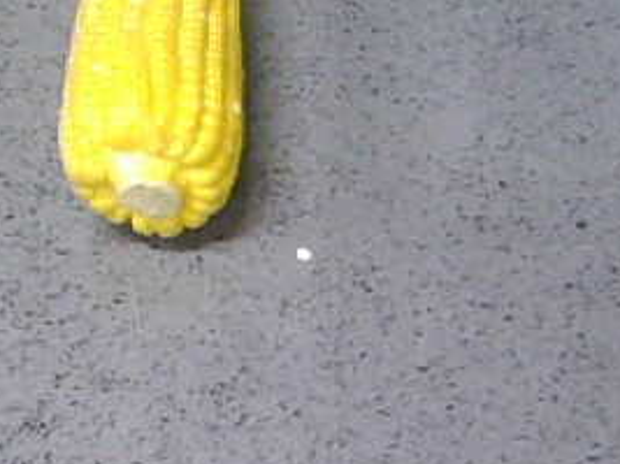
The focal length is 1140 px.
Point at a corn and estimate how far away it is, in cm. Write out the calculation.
Position in the image: (152, 96)
Edges: (73, 41), (240, 41)
Span in the image = 240 - 73 = 167 px
Physical span ~ 4.9 cm
Depth = focal length * physical span / span in the image = 1140 * 4.9 / 167 = 33.4 cm
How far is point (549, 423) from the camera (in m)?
0.298
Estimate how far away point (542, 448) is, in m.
0.293
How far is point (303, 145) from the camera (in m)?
0.360
